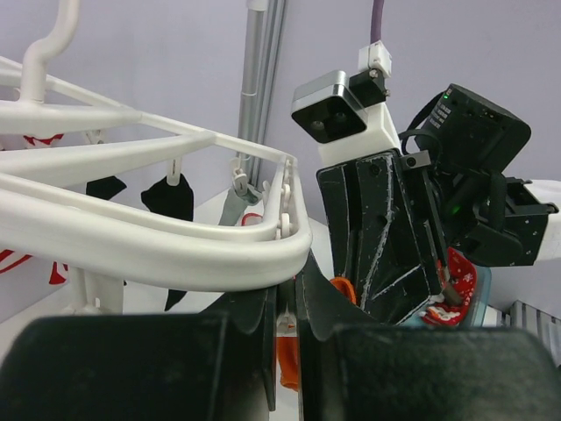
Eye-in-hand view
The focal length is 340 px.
- lens-to-surface at (240, 293) distance (cm): 9.3
- the surface at (500, 289) depth (from camera) (cm): 78.5
- sensor-to-surface at (422, 156) distance (cm): 21.9
- the surface at (536, 139) z distance from camera (cm): 61.8
- depth to the surface at (196, 103) (cm): 68.9
- spatial distance the surface at (240, 293) to the surface at (500, 289) (cm): 87.4
- the surface at (486, 157) vs the surface at (30, 41) nearer: surface at (486, 157)
